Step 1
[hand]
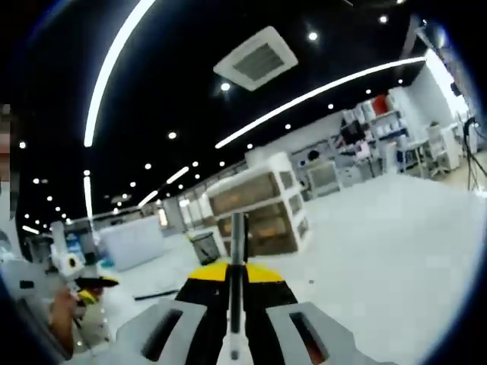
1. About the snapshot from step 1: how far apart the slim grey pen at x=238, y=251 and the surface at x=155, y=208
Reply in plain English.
My estimate is 6.53 m.
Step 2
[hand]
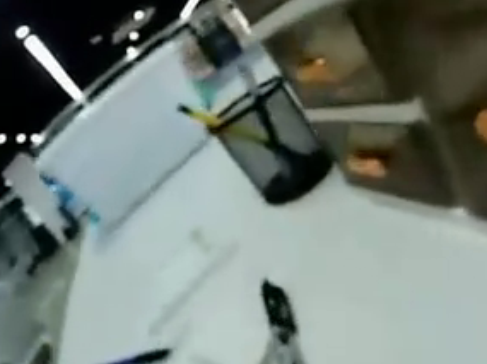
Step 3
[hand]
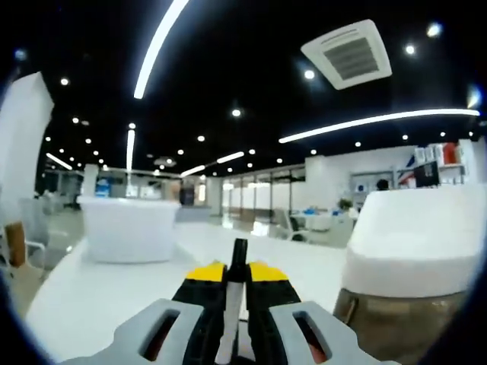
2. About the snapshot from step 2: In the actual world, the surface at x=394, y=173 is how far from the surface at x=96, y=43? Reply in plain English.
The distance is about 6.08 m.
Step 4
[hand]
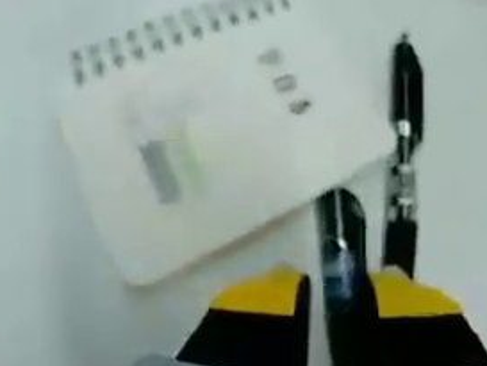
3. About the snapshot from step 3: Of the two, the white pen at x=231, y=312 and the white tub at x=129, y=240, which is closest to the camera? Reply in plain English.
The white pen is closest.
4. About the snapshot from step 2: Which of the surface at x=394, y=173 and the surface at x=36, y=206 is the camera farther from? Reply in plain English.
I'd go with the surface at x=36, y=206.
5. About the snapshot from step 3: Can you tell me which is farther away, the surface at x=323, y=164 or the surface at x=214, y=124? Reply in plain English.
The surface at x=323, y=164 is further.
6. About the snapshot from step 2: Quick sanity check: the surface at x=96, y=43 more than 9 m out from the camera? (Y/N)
N
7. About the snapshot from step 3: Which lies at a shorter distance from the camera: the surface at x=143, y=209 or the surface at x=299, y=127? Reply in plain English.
The surface at x=143, y=209 sits closer.
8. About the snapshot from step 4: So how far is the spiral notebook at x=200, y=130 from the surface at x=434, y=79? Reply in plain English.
approx 0.12 m
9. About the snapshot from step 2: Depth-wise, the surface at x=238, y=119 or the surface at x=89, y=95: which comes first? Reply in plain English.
It looks like the surface at x=238, y=119 is nearer.
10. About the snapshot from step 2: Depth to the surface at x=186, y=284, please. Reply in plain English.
Approximately 0.32 m.
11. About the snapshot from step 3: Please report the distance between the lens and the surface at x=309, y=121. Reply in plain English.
It's roughly 3.09 m from the lens.
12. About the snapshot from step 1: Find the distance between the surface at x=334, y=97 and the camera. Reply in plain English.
The surface at x=334, y=97 sits about 3.62 m away.
